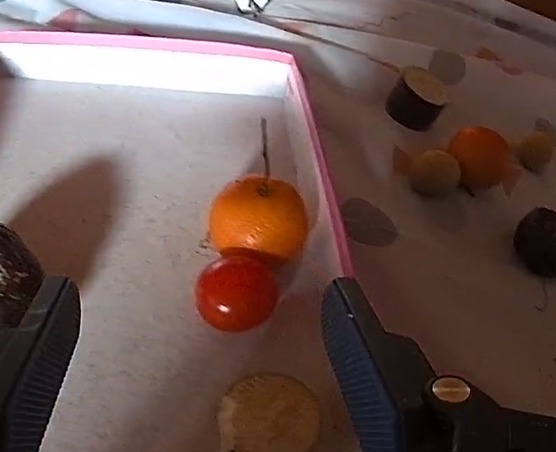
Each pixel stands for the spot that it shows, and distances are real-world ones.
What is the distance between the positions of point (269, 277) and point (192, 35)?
0.646 ft

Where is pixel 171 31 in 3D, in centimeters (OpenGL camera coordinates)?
(-6.8, 12.7, -31.8)

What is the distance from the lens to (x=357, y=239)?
24.5cm

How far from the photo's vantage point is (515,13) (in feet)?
1.54

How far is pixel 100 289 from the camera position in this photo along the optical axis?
0.644 ft

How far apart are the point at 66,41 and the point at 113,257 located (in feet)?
0.44

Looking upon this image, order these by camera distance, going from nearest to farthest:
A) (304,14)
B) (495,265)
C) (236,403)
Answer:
1. (236,403)
2. (495,265)
3. (304,14)

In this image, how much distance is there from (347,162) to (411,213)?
0.147 feet

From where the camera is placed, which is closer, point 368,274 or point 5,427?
point 5,427

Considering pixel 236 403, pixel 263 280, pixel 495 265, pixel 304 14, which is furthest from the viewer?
pixel 304 14

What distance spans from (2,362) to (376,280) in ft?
0.59

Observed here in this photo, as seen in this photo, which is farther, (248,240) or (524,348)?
(524,348)

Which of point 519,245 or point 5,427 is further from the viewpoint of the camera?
point 519,245

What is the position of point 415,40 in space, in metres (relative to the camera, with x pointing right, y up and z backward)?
(0.118, 0.149, -0.402)

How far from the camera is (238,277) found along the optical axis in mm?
188

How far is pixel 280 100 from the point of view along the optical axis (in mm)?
298

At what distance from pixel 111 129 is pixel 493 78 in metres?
0.29

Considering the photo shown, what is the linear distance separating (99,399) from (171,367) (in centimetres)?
2.9

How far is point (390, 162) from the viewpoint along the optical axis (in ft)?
0.96

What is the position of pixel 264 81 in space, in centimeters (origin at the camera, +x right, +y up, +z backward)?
(-0.7, 8.3, -29.1)

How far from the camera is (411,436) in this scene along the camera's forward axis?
2.97 inches

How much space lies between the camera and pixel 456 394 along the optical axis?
8.1 centimetres

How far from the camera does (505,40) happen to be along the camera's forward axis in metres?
0.45
